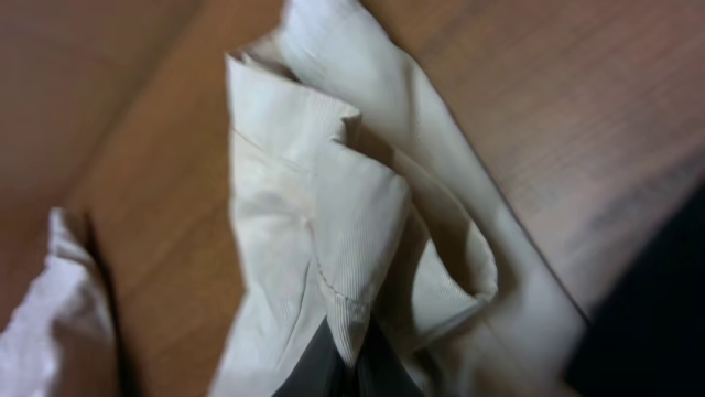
| in-plane offset from the gripper's centerline to the black garment seen at [640, 357] (inches; positive means left and down) | [-2.9, 0.1] |
